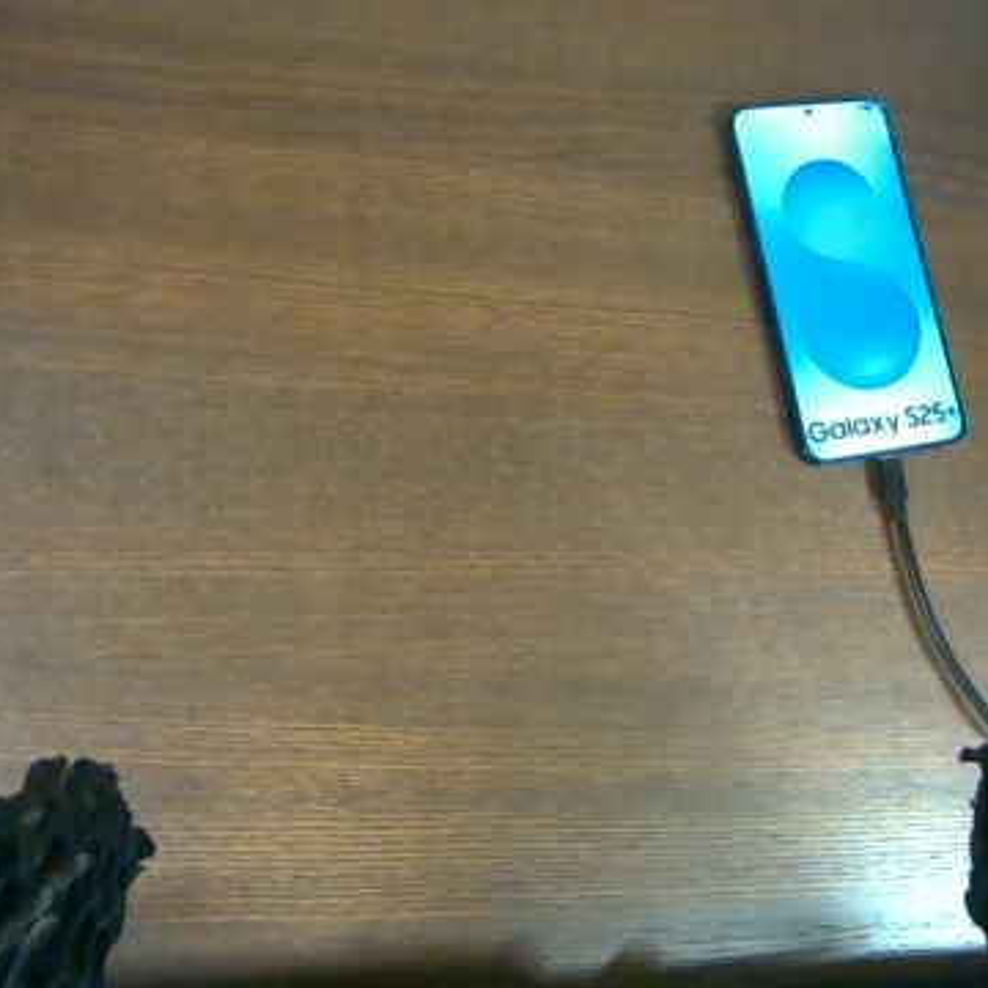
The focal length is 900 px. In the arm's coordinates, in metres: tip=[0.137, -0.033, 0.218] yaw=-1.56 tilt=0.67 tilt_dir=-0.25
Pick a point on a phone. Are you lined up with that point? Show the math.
Phone: at (852, 316)
Spot straight below the gripper: (425, 707)
Gap right in the image ≈ 0.171 m
Gap up in the image ≈ 0.159 m
Image right, in the arm's axes = (cos(yaw), sin(yaw)) = (cos(-1.56), sin(-1.56)) = (0.011, -1.000)
Image up, in the arm's axes = (-sin(yaw), cos(yaw)) = (1.000, 0.011)
Move = gap right × image right + gap up × image up = 0.171 × (0.011, -1.000) + 0.159 × (1.000, 0.011) = (0.161, -0.169) m
New position = tip + move = (0.137, -0.033) + (0.161, -0.169) = (0.298, -0.202) m
Length of the move = √(0.161² + (-0.169)²) = 0.233 m
Lined up (within 0.02 m)? 0.233 ≥ 0.02, so no
